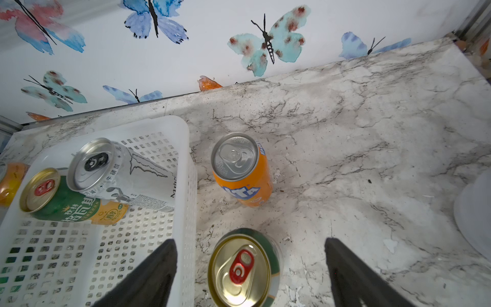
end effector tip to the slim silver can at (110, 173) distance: 15.6 cm
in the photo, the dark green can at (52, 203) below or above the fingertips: above
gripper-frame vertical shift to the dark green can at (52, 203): 5.7 cm down
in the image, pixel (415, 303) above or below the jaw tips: below
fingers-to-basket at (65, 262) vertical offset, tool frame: 16.9 cm down
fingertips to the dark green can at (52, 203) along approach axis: 9.8 cm
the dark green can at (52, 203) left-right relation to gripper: left
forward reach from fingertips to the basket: 9.9 cm
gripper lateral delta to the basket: 27.8 cm to the left
